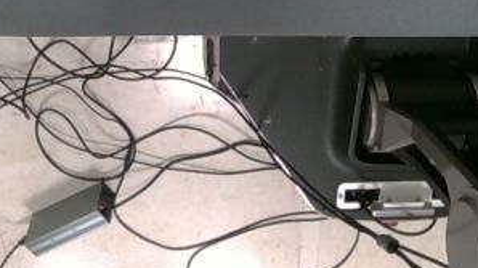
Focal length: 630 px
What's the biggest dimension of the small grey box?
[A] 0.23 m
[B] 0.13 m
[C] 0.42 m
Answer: A
